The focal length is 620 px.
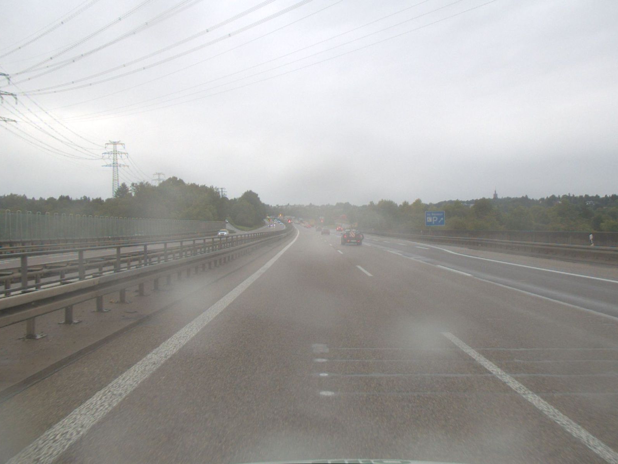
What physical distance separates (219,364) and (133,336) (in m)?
2.43

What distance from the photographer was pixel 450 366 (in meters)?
7.09

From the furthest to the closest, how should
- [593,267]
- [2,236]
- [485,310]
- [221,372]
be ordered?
1. [2,236]
2. [593,267]
3. [485,310]
4. [221,372]

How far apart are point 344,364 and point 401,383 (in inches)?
39.5

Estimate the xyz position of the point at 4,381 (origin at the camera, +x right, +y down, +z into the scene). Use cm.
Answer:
(-292, 137, 608)

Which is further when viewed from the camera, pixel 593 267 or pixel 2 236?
pixel 2 236

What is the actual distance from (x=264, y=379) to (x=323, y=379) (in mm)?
603

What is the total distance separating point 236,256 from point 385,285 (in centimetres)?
1446

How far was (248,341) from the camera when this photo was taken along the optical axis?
28.8ft

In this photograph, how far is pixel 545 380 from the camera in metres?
6.46

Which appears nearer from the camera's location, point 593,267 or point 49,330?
point 49,330

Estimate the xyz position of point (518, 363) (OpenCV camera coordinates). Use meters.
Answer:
(2.44, 1.46, 7.21)

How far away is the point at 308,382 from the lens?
6.41 metres

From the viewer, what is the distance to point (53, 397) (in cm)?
582

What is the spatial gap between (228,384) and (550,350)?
4.39m

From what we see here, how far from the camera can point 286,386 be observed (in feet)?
20.5

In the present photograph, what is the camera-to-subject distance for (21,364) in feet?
22.5

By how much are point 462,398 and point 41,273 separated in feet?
34.3

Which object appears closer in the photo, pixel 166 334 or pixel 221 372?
pixel 221 372

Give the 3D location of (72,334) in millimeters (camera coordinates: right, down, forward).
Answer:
(-3272, 1353, 8765)

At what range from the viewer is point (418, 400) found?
18.8 feet

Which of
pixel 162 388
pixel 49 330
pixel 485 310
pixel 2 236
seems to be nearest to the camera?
pixel 162 388

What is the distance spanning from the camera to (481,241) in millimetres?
52238
